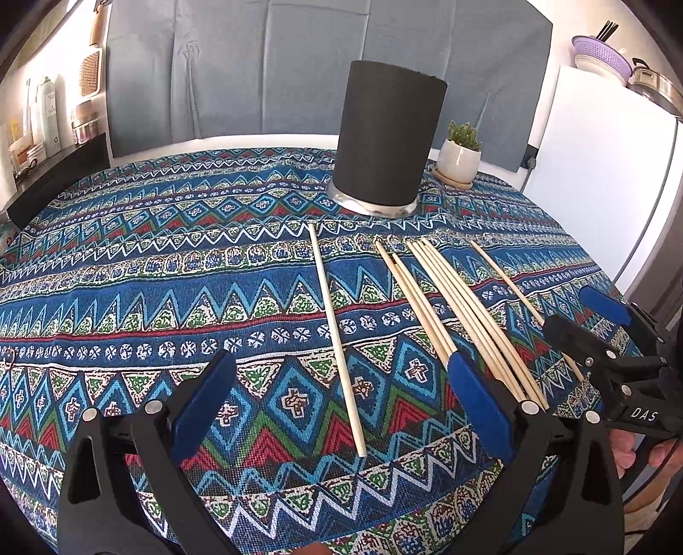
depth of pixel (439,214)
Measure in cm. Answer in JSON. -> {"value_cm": 29.6}
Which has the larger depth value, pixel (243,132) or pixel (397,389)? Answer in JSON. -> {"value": "pixel (243,132)"}
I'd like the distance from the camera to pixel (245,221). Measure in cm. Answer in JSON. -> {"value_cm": 23.8}
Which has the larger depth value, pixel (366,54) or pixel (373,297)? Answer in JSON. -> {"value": "pixel (366,54)"}
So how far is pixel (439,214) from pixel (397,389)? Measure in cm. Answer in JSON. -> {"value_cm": 22.8}
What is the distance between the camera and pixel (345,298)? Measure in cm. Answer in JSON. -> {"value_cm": 18.3}
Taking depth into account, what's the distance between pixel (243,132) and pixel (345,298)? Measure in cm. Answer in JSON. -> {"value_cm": 49.2}
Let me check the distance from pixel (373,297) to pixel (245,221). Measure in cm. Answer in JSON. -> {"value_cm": 14.3}
